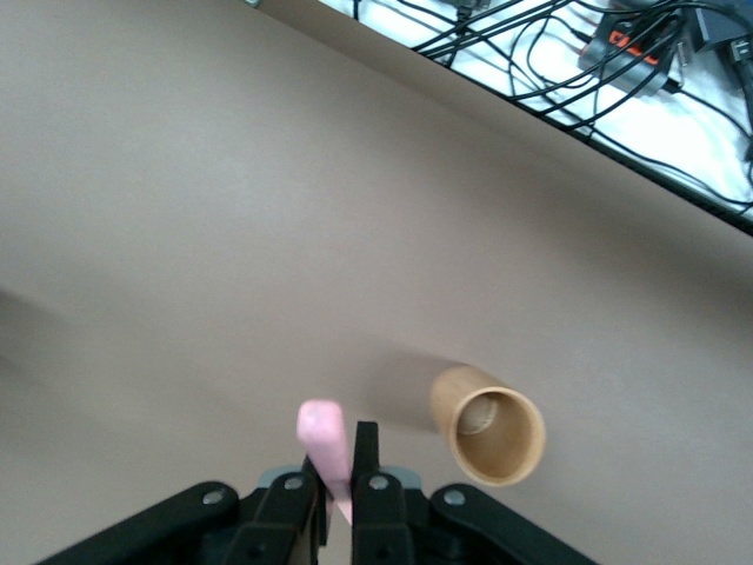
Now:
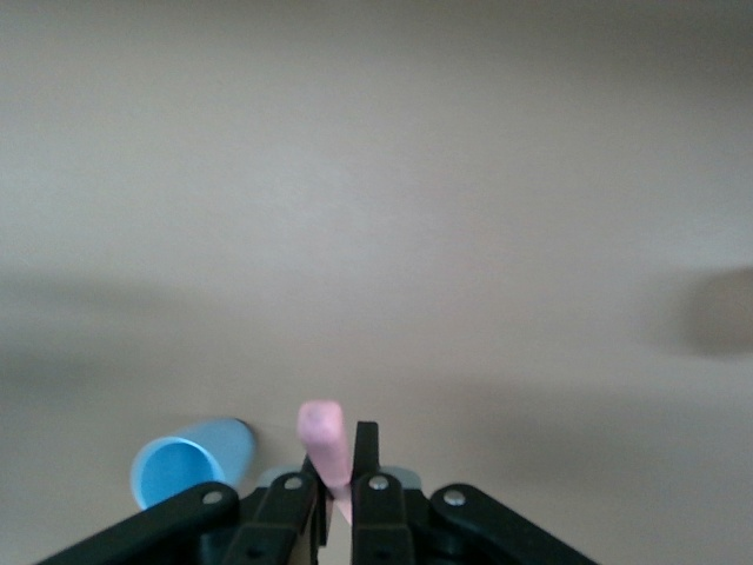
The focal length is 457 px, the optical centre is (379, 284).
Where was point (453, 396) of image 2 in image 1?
[147, 373]
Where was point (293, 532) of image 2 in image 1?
on the gripper
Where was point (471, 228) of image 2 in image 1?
[219, 235]
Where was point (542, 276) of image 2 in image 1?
[263, 299]
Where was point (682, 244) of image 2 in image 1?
[386, 317]
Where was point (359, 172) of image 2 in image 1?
[144, 148]
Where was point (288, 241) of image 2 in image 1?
[56, 183]
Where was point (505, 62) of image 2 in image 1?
[304, 107]
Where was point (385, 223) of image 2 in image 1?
[148, 201]
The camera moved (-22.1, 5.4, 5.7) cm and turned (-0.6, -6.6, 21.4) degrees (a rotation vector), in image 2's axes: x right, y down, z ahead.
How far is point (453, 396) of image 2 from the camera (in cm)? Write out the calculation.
Same point in image 1: (147, 373)
Lens distortion: small
Corrected for the turn = (147, 373) rotated by (0.6, 6.6, -21.4) degrees = (254, 430)
Disparity in x = 254 - 453 = -199 px
Pixels from centre = 254 - 379 = -125 px
Depth = (focal length × move right - pixels from centre × move ahead) / disparity = (457 × (-22.1) - (-125) × 5.7) / (-199) = (-10099.7 - (-712.5)) / (-199) = -9387.2 / (-199) = 47.2 cm
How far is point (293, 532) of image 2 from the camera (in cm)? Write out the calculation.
Same point in image 1: it moves with the camera, so can't triangulate
Depth ≈ 9.3 cm
